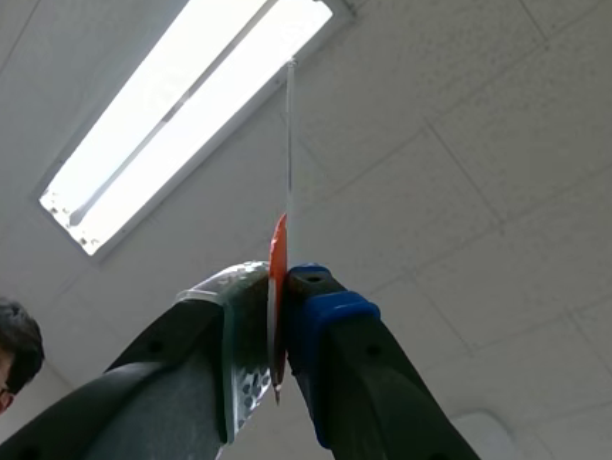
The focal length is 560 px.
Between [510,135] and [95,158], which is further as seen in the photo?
[95,158]

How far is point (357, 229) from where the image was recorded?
4.466 ft

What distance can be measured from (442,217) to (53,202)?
4.031ft

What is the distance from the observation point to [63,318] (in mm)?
2065

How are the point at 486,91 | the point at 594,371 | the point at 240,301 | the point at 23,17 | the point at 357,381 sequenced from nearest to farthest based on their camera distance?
the point at 357,381 < the point at 240,301 < the point at 486,91 < the point at 594,371 < the point at 23,17

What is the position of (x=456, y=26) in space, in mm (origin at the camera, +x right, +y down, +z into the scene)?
(287, -387, 1068)

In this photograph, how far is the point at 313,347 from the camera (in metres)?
0.098

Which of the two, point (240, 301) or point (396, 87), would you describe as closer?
point (240, 301)

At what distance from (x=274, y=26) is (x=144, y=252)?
82.3cm

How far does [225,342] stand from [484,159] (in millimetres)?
1145

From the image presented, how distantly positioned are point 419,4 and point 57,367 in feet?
6.394

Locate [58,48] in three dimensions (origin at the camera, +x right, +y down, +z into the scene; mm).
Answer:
(-638, -467, 1494)

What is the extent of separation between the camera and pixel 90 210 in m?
1.739

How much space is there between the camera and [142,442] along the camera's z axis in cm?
7.3

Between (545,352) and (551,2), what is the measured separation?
788mm

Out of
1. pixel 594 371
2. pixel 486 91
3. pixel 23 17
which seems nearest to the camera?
pixel 486 91

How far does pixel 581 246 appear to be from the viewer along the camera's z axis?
115.6cm

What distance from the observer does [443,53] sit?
1.101 metres

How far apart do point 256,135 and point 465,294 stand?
0.634m

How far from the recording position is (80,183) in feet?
5.583

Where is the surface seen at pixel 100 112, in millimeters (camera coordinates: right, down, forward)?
(-552, -313, 1541)

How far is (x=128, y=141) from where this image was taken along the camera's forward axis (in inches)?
60.94

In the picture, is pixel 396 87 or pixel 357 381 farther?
pixel 396 87
